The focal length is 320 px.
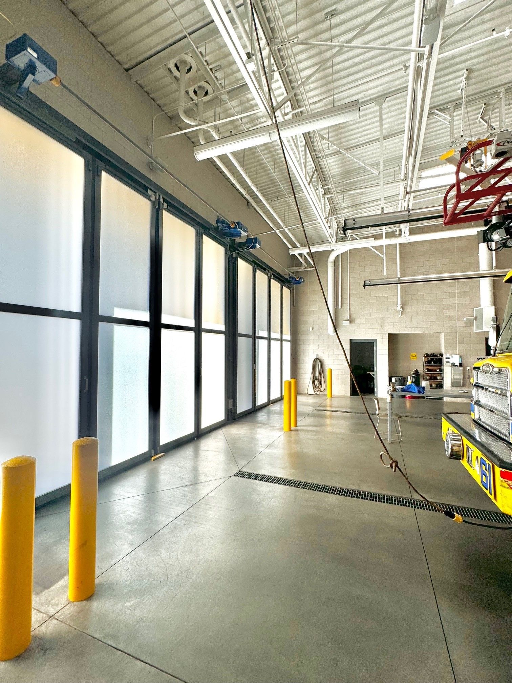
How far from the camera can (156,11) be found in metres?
3.40

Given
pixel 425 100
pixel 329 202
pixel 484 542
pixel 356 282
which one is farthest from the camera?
pixel 356 282

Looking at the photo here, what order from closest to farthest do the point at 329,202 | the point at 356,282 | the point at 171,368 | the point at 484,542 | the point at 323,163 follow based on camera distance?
the point at 484,542
the point at 171,368
the point at 323,163
the point at 329,202
the point at 356,282

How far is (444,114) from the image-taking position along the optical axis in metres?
5.11

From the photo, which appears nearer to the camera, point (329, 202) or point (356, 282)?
point (329, 202)

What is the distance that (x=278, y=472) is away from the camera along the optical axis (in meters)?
4.03

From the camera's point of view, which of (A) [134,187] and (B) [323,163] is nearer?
(A) [134,187]

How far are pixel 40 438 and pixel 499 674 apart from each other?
3.67 meters

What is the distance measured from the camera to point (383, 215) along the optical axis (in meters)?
4.95

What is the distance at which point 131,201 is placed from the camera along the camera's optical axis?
421 centimetres

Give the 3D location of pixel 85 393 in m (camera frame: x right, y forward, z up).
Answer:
(-1.90, 3.53, -0.58)

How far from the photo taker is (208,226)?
593 cm

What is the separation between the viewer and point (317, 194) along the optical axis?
21.7 feet

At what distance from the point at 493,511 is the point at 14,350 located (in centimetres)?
477

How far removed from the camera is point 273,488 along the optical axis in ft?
11.6

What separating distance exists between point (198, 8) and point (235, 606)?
532cm

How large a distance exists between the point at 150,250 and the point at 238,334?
328 cm

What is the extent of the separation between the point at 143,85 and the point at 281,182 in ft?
11.2

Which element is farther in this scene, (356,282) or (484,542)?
(356,282)

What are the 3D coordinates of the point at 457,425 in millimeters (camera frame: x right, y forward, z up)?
(2024, 3174, -843)

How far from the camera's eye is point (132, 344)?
4219mm

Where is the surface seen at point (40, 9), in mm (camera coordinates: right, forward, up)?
(-2107, 3092, 3240)

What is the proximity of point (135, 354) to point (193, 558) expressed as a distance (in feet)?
8.78
